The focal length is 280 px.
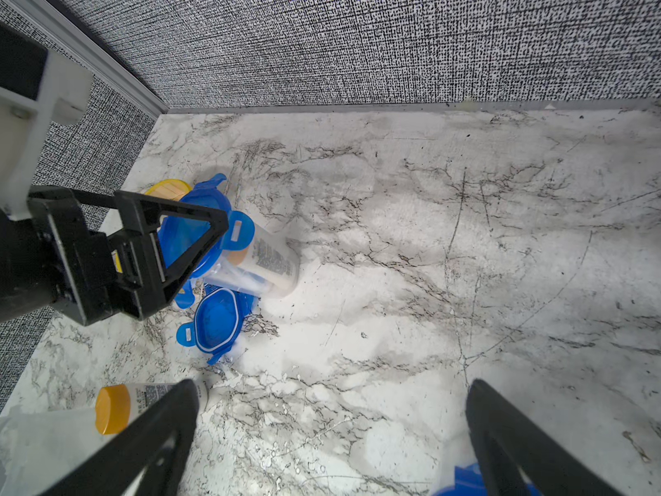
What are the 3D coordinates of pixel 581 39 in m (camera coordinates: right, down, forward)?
(0.222, -0.171, 0.238)

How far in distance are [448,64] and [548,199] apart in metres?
0.17

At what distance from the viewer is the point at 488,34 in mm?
267

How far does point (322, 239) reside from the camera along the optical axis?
0.37m

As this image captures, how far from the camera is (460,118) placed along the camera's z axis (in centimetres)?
34.4

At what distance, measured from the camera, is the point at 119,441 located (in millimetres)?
69

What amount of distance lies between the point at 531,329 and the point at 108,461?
29.8 cm

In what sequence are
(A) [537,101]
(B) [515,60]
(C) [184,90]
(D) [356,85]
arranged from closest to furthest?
(B) [515,60] < (A) [537,101] < (D) [356,85] < (C) [184,90]

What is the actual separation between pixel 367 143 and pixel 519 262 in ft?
0.78

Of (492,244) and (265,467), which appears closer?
(492,244)

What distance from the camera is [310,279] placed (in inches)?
14.29

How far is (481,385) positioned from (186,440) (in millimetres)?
97

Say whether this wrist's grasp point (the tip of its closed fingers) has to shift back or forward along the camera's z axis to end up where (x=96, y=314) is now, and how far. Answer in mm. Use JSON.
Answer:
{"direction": "forward", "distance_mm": 63}

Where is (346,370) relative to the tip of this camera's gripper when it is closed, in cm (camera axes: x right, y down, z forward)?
(1.6, 7.7, 21.0)

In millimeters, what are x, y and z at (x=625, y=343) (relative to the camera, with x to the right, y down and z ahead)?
(238, 72, 223)

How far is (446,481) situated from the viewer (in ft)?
0.79

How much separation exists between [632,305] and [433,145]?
0.24 m

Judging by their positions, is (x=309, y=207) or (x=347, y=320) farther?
(x=309, y=207)

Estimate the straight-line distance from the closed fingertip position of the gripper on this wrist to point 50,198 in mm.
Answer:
188

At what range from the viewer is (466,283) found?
28.4 centimetres

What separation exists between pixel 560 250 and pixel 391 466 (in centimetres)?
24.7

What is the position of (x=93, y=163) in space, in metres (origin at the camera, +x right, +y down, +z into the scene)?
(-0.558, -0.185, 0.652)

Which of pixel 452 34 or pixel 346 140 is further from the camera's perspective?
pixel 346 140

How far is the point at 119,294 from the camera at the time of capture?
174 mm

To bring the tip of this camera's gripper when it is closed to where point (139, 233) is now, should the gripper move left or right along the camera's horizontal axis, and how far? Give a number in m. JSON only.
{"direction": "left", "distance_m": 0.118}

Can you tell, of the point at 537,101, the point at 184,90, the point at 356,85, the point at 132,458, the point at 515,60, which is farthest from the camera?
the point at 184,90

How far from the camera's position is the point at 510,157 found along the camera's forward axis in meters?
0.30
